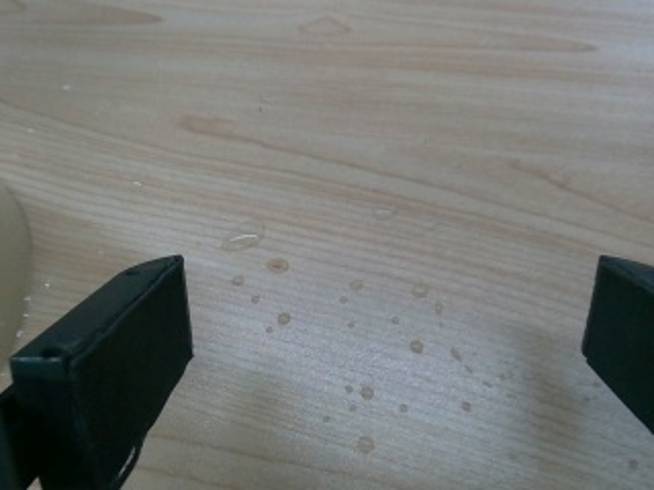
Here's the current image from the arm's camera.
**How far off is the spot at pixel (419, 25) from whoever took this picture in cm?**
17.3 centimeters

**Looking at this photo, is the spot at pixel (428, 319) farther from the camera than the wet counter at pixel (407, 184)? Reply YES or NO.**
NO

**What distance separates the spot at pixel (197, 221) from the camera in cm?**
14.5 centimeters

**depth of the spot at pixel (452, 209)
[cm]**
13.4 centimeters

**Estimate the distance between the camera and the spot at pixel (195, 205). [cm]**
14.8 centimeters

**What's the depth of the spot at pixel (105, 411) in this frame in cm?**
6.4 centimeters

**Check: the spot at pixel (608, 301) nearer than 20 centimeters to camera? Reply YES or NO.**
YES

